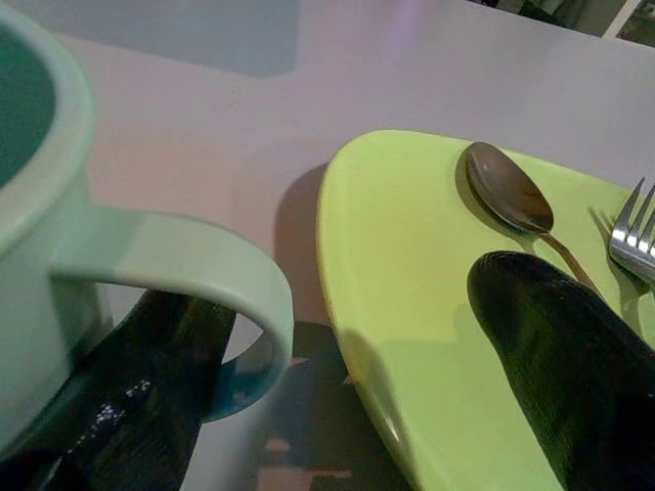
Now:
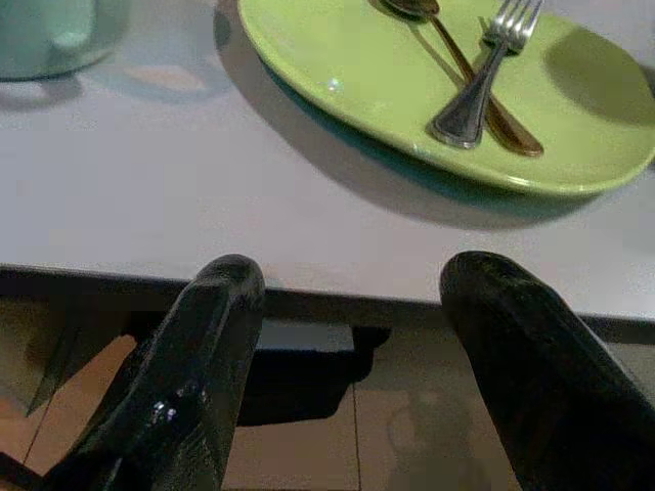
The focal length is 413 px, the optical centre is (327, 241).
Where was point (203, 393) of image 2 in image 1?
on the gripper
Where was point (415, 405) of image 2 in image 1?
out of view
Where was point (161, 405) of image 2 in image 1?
on the gripper
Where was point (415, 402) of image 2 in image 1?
out of view
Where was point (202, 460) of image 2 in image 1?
on the gripper
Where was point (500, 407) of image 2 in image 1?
on the gripper
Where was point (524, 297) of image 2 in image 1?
on the gripper
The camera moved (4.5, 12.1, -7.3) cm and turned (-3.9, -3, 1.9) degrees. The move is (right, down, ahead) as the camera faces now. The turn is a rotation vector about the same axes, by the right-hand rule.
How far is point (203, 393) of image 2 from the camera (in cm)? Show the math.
In image 1: it moves with the camera, so can't triangulate
Estimated depth ≈ 6.0 cm
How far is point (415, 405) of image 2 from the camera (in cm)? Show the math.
In image 1: out of view, so can't triangulate
Estimated depth ≈ 84.4 cm
